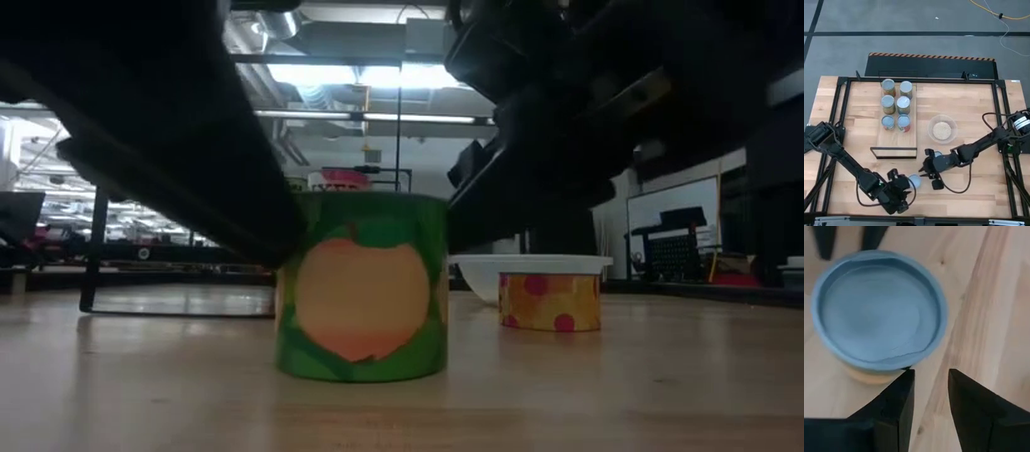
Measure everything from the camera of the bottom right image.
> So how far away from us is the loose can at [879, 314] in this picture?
9.8 centimetres.
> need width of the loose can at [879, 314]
6.2 centimetres.
